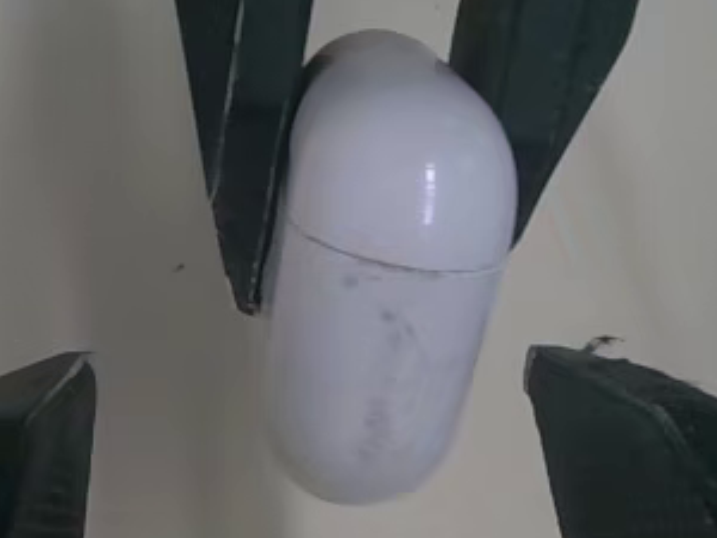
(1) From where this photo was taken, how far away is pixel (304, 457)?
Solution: about 9.3 centimetres
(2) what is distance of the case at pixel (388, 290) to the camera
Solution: about 8.6 centimetres
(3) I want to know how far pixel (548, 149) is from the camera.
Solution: about 10.1 centimetres
